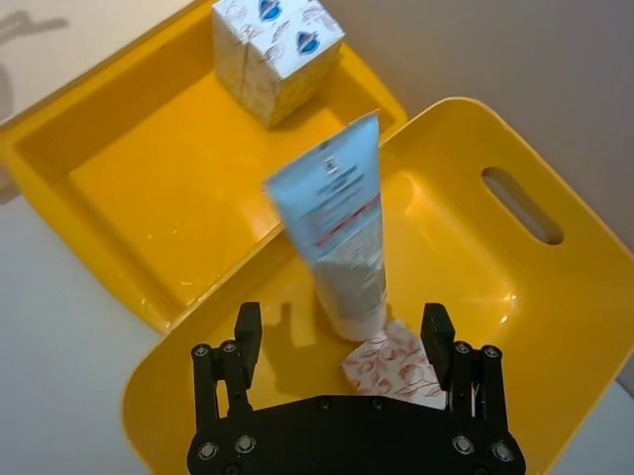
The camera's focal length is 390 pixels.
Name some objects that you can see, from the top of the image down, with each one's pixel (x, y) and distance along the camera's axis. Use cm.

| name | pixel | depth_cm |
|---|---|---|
| white patterned box | [273, 55] | 25.9 |
| yellow plastic tray | [148, 168] | 33.4 |
| yellow plastic tray | [561, 317] | 31.2 |
| white red patterned packet | [394, 363] | 28.9 |

